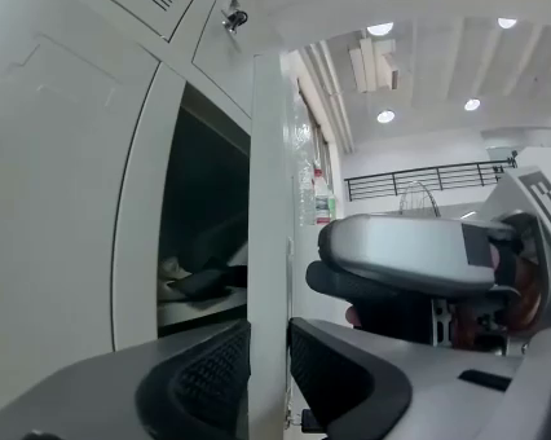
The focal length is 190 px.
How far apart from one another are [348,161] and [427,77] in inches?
133.02

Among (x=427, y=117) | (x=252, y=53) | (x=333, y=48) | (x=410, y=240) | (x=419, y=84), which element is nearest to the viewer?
(x=410, y=240)

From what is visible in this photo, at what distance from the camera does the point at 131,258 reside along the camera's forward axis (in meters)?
0.100

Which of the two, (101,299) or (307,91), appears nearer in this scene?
(101,299)

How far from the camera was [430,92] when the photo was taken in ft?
13.040

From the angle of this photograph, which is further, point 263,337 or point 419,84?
point 419,84

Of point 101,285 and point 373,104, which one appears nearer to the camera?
point 101,285

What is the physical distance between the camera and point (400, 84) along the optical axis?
3.980 metres

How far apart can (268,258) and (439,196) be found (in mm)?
6845

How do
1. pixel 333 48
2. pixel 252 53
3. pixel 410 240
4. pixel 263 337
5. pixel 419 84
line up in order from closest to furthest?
pixel 410 240 < pixel 263 337 < pixel 252 53 < pixel 333 48 < pixel 419 84

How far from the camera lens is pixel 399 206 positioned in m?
5.468

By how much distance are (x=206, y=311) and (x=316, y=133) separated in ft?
17.604

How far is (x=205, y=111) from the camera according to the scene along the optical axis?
7.48 inches

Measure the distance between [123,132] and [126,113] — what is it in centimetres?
1.5

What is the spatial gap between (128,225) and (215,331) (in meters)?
0.081

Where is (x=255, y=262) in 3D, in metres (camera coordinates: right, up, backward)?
(-0.011, -0.023, -0.103)

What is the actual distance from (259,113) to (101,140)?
99 millimetres

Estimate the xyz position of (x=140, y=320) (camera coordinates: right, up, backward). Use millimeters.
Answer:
(-83, -62, -98)

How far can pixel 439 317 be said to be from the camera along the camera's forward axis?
0.353ft

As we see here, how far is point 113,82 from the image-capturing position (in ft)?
0.297

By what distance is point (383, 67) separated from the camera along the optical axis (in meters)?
3.588

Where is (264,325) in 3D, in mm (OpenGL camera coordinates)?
(-6, -58, -99)

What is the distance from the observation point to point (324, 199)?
2.060 feet
